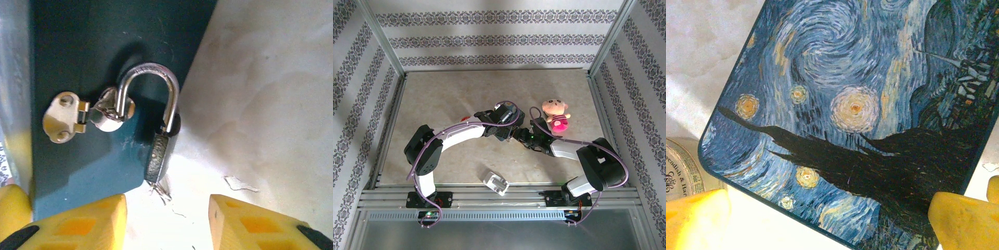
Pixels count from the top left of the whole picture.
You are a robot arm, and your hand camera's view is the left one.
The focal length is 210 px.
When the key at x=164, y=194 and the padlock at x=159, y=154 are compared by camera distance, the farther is the key.
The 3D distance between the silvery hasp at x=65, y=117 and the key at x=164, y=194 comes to 3.6 inches.
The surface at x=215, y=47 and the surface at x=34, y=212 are 4.6 inches apart.
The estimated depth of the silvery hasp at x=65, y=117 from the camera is 2.9 inches.
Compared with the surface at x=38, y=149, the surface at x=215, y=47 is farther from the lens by 0.8 inches.
